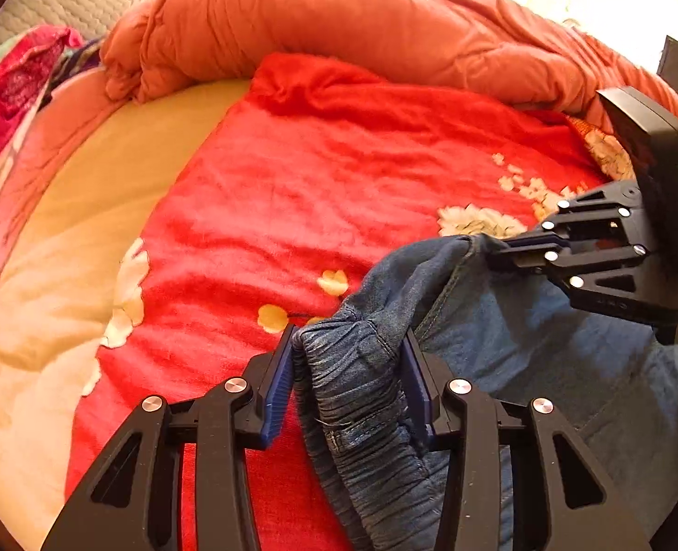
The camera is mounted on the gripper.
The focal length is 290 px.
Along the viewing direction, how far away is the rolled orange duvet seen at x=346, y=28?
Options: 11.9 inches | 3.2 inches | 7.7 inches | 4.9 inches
11.9 inches
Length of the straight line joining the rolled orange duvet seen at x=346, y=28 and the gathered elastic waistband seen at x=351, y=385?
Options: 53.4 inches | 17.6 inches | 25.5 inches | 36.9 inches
17.6 inches
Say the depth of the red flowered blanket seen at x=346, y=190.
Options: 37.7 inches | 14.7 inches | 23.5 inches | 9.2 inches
9.2 inches
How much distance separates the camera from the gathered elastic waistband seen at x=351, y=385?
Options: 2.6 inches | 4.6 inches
4.6 inches
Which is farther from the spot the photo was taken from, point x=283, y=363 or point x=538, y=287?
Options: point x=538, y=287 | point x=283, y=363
point x=538, y=287
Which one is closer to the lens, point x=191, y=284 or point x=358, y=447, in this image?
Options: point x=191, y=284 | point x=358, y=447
point x=358, y=447
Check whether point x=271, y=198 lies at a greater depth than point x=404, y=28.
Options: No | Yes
No
